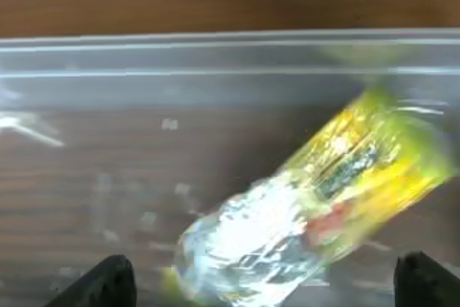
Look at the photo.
Input: How far is the wrapper from where the picture was taken in cm? Return JSON.
Output: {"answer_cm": 20.9}
Input: What would the wrapper measure tip to tip in cm? Return JSON.
Output: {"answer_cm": 15.6}
